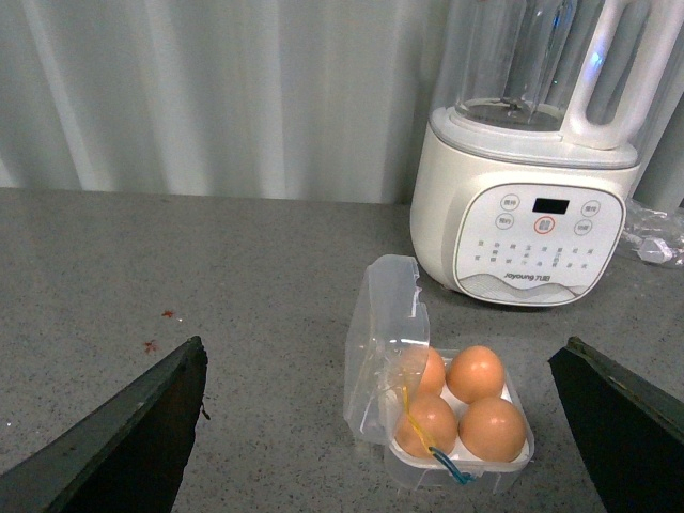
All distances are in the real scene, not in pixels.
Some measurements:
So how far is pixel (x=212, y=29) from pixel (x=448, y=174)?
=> 39.3 cm
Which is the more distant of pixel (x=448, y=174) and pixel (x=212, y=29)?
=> pixel (x=212, y=29)
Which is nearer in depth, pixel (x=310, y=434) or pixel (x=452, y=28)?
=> pixel (x=310, y=434)
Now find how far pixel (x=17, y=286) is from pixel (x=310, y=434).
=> 37.3 cm
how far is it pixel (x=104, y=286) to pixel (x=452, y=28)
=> 46.6 cm
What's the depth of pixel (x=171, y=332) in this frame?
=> 41.2 cm
